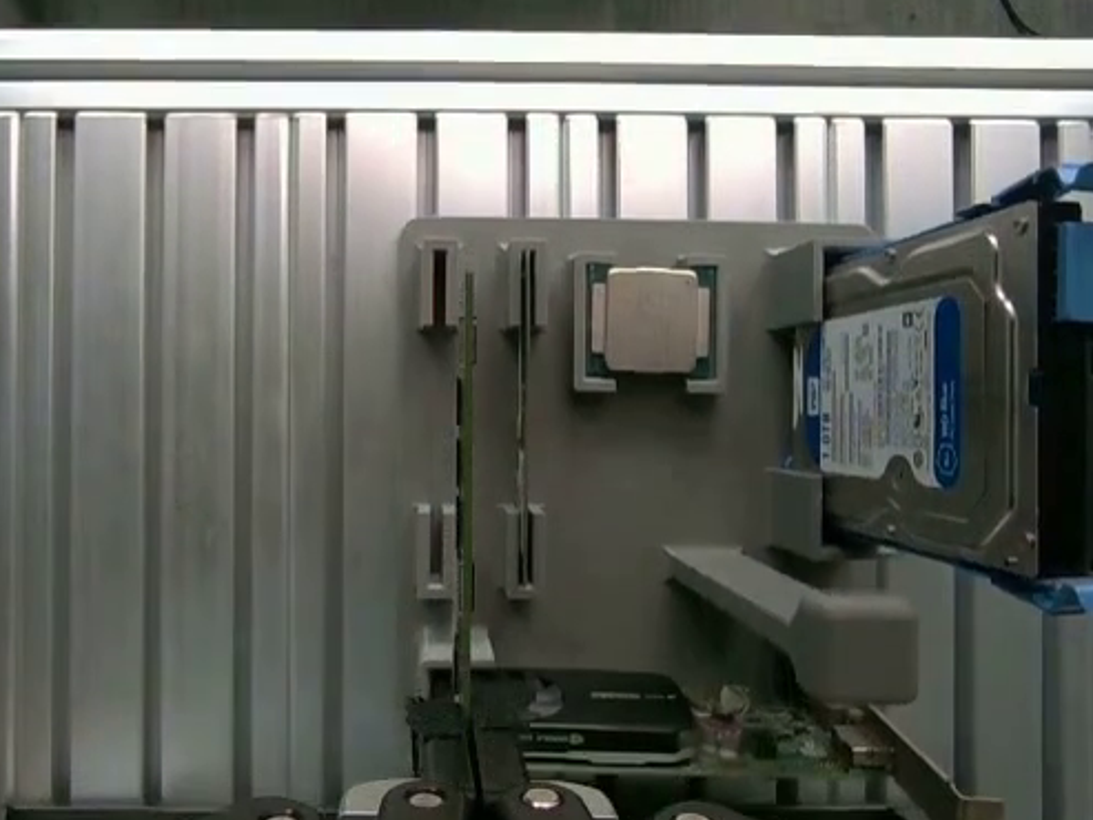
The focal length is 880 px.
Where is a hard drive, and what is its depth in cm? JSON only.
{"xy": [947, 395], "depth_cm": 26.5}
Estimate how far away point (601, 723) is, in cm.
30.2
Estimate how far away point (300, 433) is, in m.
0.381
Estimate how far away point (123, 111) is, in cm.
38.5
